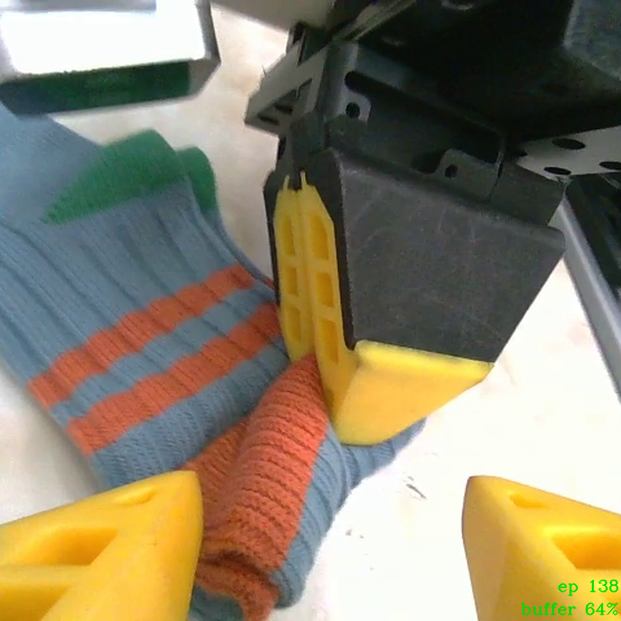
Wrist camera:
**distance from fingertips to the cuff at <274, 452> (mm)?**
23

